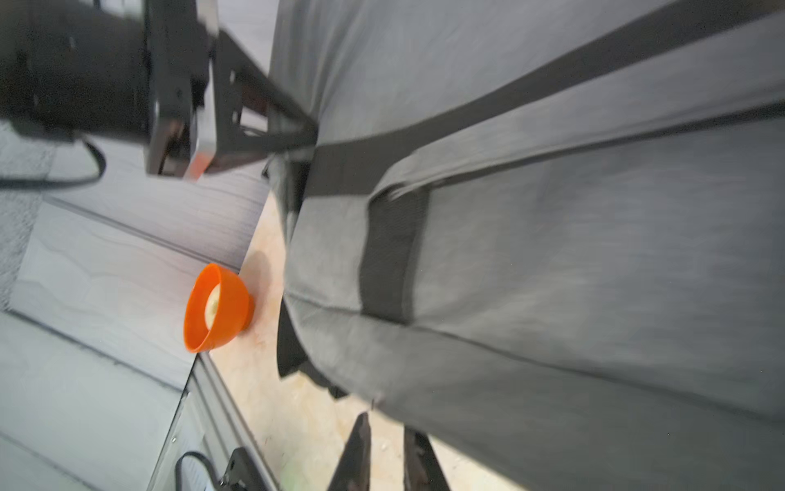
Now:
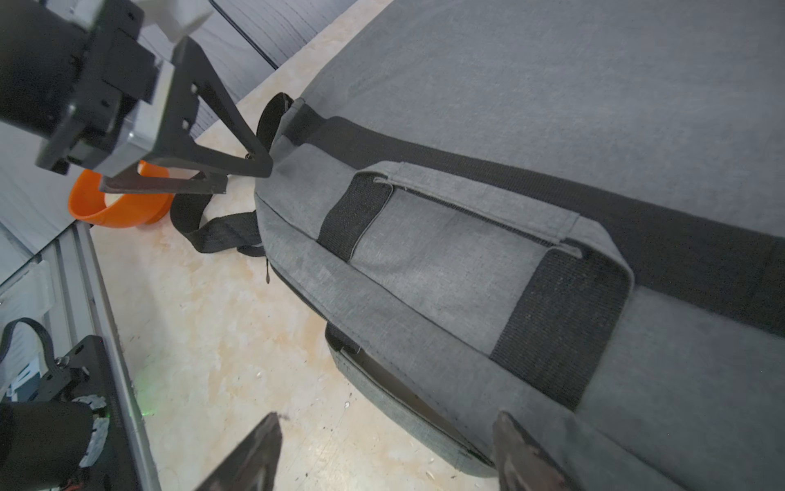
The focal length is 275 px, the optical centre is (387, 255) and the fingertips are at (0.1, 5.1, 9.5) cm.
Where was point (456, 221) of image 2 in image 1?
[554, 182]
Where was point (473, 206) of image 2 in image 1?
[574, 137]
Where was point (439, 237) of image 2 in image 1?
[535, 223]
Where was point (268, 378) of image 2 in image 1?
[395, 448]
